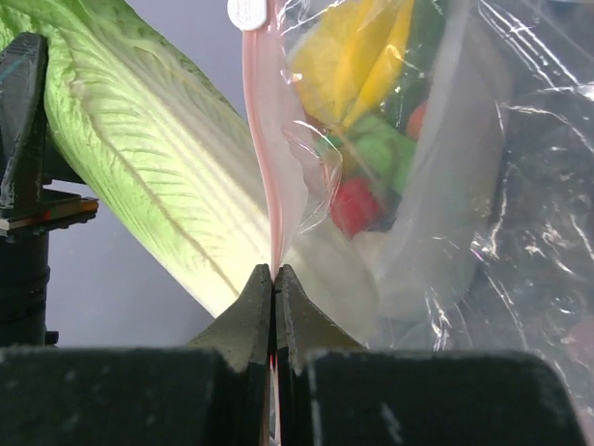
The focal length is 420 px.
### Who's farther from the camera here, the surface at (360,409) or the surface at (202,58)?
The surface at (202,58).

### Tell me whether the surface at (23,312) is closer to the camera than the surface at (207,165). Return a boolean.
False

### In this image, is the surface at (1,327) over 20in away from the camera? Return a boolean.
False

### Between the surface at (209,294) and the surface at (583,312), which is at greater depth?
The surface at (583,312).

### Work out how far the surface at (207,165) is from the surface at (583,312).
~12.8in.

